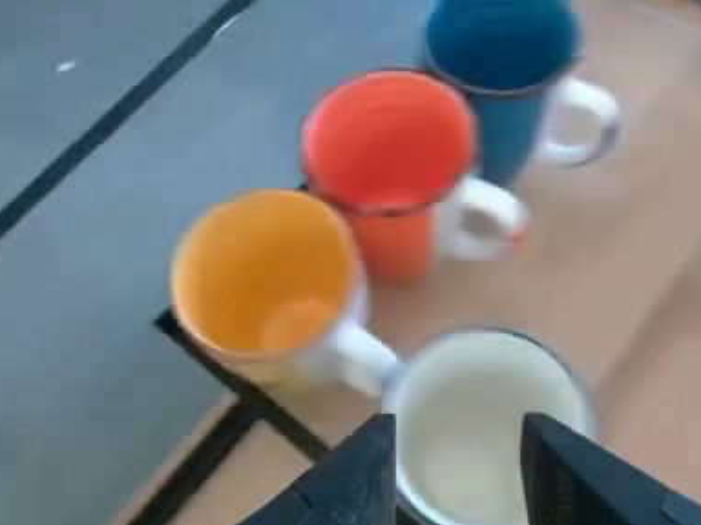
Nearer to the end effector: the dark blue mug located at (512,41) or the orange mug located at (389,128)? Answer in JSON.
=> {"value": "orange mug"}
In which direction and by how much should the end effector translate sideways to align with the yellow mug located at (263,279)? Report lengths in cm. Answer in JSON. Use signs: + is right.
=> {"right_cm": -8.8}
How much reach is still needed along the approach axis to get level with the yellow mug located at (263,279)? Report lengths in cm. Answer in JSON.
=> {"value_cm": 22.6}
